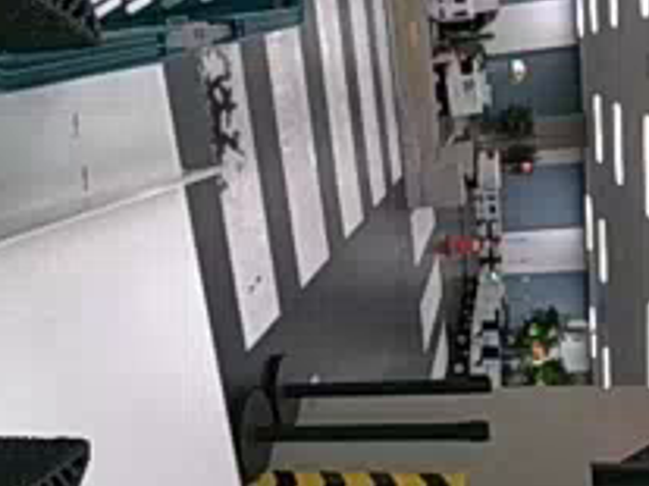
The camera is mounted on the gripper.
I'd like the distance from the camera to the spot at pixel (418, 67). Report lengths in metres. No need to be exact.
7.0 meters from the camera.
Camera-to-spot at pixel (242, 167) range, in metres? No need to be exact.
Around 2.7 meters.
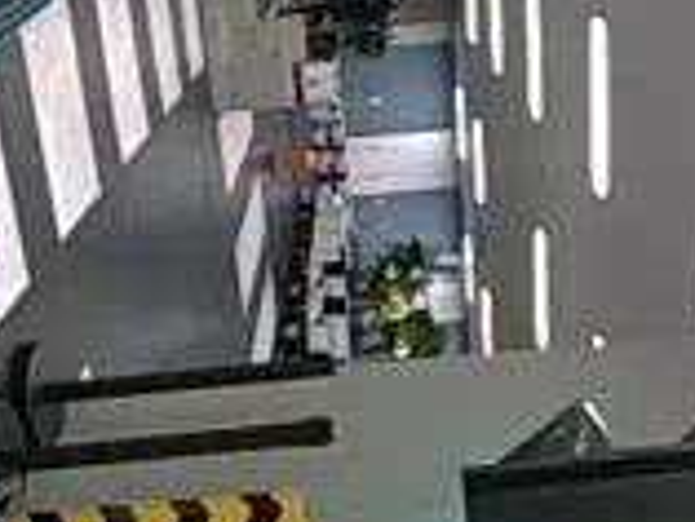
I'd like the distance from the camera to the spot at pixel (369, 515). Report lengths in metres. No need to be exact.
2.5 meters from the camera.
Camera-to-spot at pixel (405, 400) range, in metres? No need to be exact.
Around 3.0 meters.
